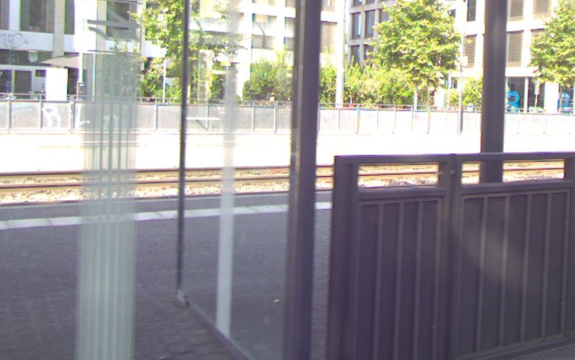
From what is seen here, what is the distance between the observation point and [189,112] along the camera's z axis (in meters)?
17.7

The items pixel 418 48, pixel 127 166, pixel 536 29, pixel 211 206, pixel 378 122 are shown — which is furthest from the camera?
pixel 536 29

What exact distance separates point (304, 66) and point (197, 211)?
12.1 ft

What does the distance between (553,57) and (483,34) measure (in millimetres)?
41674

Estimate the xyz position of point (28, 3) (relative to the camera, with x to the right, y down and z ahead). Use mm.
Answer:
(-16896, -11093, 41820)

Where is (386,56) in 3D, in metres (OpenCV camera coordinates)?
(5.69, -6.83, 36.11)

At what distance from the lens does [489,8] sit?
9.18 feet

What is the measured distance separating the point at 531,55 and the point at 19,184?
127ft

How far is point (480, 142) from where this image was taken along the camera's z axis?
9.33ft

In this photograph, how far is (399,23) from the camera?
3467 centimetres

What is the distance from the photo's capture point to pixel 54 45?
4265 cm

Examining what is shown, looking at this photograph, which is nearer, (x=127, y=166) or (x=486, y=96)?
(x=127, y=166)

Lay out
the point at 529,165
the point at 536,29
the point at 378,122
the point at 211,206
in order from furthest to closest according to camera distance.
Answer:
1. the point at 536,29
2. the point at 378,122
3. the point at 529,165
4. the point at 211,206

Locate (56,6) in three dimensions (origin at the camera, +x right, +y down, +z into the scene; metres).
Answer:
(-15.26, -11.08, 42.31)

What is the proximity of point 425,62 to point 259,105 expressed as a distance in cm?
1764

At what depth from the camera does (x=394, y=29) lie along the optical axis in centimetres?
3464

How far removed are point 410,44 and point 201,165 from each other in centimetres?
2564

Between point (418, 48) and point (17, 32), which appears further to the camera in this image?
point (17, 32)

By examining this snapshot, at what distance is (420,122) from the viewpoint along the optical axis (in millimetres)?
21302

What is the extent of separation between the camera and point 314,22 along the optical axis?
2.28m

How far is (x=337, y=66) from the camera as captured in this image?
1317 inches

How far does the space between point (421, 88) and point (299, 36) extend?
43536mm
